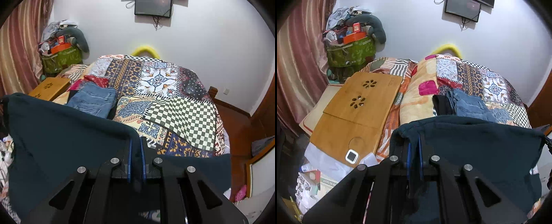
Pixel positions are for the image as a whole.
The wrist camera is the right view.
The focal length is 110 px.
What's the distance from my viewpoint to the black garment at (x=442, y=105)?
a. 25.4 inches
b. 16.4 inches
b
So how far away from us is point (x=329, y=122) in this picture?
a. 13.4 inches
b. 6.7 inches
a
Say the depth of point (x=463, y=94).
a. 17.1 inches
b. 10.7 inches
a
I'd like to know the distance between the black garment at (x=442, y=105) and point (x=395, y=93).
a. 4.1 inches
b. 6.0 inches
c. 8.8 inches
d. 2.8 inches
c
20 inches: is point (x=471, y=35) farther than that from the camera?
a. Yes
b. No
a
